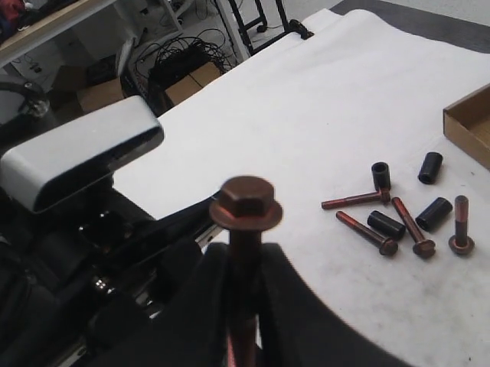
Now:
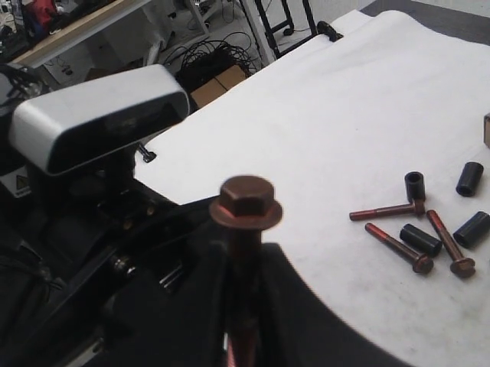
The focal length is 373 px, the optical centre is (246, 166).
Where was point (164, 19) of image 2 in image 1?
[136, 15]
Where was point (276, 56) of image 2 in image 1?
[249, 53]
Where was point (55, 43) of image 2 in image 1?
[23, 40]
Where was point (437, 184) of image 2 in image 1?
[401, 173]
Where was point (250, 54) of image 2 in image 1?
[224, 51]
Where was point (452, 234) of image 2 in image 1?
[414, 218]
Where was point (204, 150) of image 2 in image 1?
[180, 146]
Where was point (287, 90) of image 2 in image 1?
[261, 87]
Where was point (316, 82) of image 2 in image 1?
[289, 79]
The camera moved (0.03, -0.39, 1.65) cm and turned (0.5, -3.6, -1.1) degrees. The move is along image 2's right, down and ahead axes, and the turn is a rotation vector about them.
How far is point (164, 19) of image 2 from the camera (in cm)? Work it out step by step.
Match in image 1: (136, 15)
Lens distortion: small
Corrected for the turn = (136, 15) rotated by (-0.5, 3.6, 1.1) degrees = (164, 19)
Disparity in x = 164 − 164 = 0 px, too small to triangulate
Depth ≈ 325.7 cm
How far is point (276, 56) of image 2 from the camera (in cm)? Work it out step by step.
Match in image 1: (249, 53)
Lens distortion: small
Corrected for the turn = (249, 53) rotated by (-0.5, 3.6, 1.1) degrees = (275, 57)
Disparity in x = 275 − 276 = -1 px, too small to triangulate
Depth ≈ 205.6 cm
